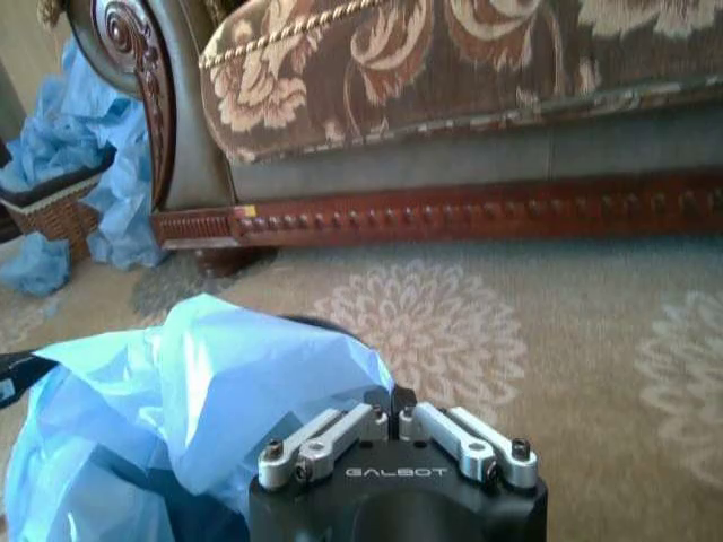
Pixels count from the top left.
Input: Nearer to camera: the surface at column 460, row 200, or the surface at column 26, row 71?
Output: the surface at column 460, row 200
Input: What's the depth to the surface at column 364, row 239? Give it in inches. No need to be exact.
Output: 32 inches
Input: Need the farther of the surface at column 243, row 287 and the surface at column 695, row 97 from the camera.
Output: the surface at column 243, row 287
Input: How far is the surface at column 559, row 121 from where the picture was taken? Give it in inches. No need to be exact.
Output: 22 inches
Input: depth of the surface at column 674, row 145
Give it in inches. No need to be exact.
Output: 23 inches
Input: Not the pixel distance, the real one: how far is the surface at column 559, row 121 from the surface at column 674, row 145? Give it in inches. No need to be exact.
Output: 8 inches
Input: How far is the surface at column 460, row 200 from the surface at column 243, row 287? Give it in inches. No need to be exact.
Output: 22 inches
